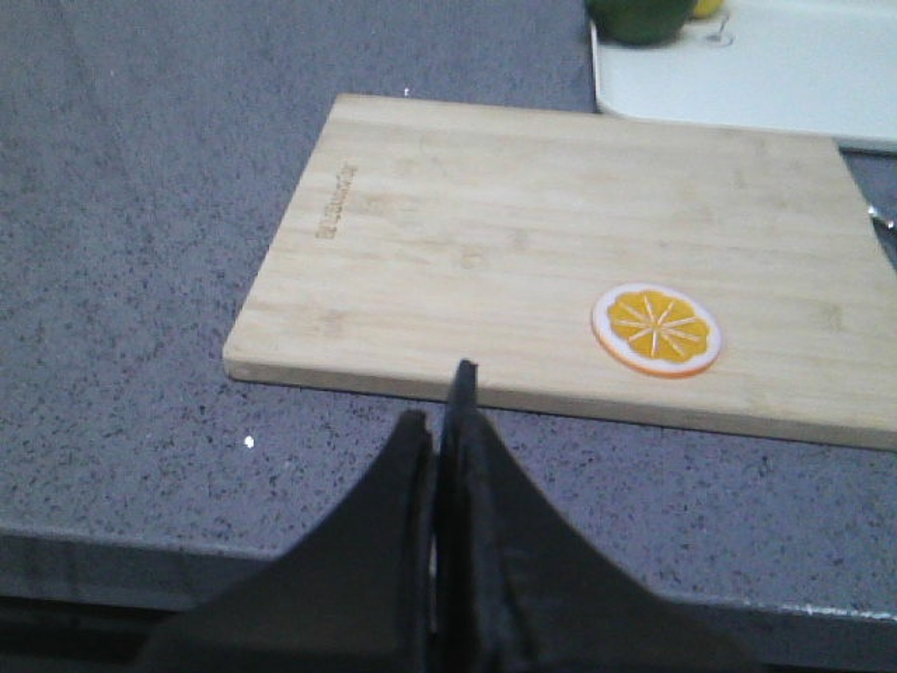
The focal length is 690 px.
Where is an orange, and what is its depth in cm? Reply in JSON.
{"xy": [649, 325], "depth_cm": 31.8}
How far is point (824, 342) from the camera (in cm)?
31.9
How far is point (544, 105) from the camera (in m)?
0.510
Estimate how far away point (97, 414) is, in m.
0.296
